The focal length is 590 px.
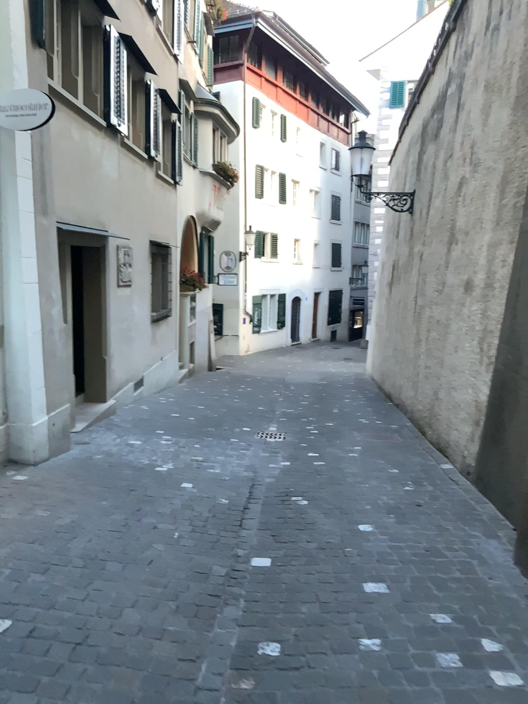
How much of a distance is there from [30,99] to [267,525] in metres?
3.58

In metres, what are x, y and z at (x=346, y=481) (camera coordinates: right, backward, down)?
(0.66, -4.64, 1.08)

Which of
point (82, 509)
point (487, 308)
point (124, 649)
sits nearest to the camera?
point (124, 649)

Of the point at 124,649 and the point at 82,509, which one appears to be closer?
the point at 124,649

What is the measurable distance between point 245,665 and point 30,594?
1054mm

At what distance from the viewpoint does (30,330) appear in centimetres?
470

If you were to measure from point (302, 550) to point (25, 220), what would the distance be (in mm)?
3249

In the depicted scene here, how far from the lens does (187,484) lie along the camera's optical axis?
448 centimetres

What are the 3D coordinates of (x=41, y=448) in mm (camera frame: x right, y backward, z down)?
(-1795, -4750, 842)

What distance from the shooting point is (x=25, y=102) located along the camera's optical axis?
439cm

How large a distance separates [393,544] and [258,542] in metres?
0.77

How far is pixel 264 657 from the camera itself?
7.33 ft

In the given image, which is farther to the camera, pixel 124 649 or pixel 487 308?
pixel 487 308

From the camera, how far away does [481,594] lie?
108 inches

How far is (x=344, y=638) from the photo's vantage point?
2367mm

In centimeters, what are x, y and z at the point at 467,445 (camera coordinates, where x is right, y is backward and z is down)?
(161, -462, 80)

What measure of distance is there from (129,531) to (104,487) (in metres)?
0.88

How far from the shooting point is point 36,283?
189 inches

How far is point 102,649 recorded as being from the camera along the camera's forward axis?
223 cm

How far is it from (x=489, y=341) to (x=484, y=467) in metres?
0.96

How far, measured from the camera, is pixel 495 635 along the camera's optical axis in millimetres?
2393

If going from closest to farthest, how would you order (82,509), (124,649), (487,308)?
(124,649), (82,509), (487,308)
